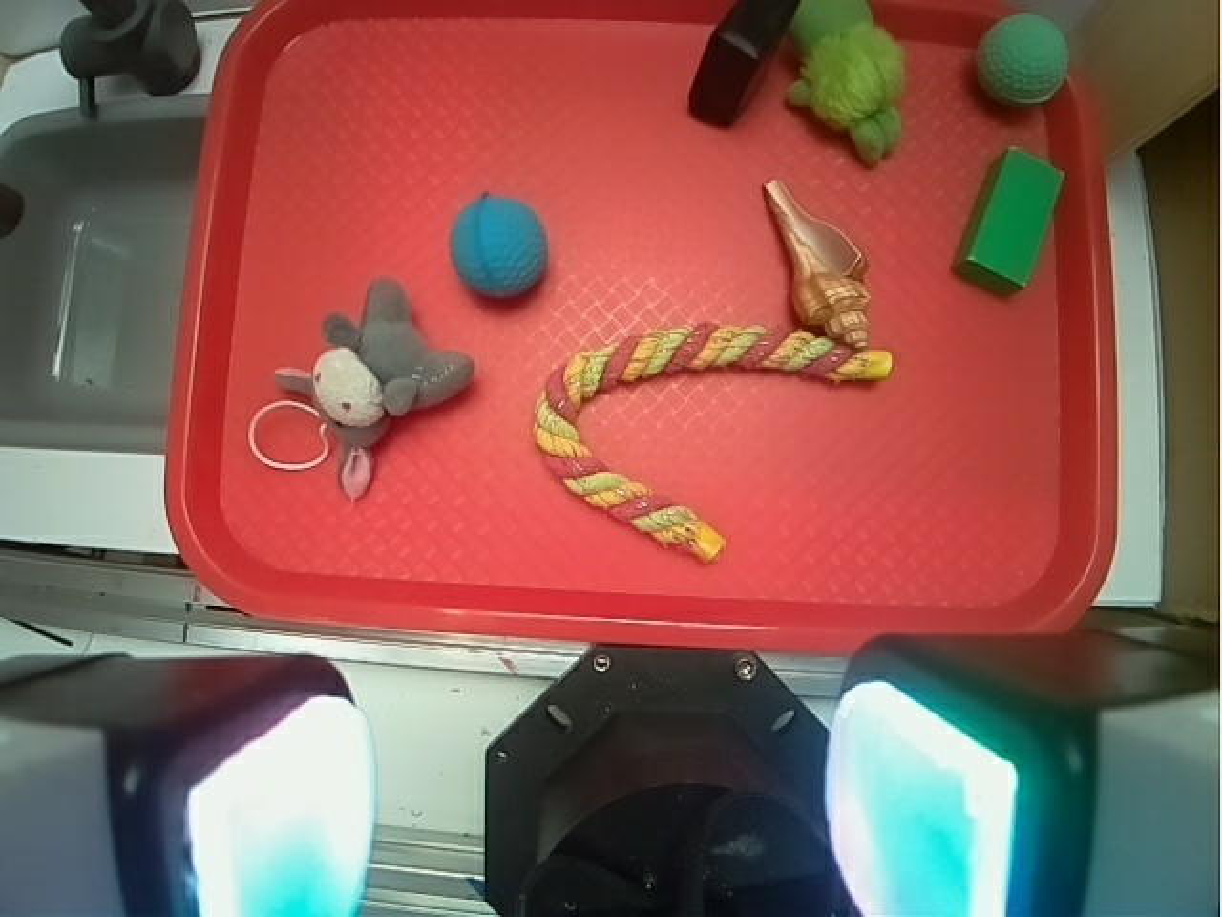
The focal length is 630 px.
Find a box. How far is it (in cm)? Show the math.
Pixel: (739, 54)
Opposite edges: (709, 42), (766, 69)
Span in the image = √((766 - 709)² + (69 - 42)²) = 63 px
True span ≈ 2.6 cm
Depth = focal length × true span / span in the image = 630 × 2.6 / 63 = 26.0 cm
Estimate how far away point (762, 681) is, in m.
0.252
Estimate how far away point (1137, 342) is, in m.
0.271
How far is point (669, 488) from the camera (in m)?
0.268
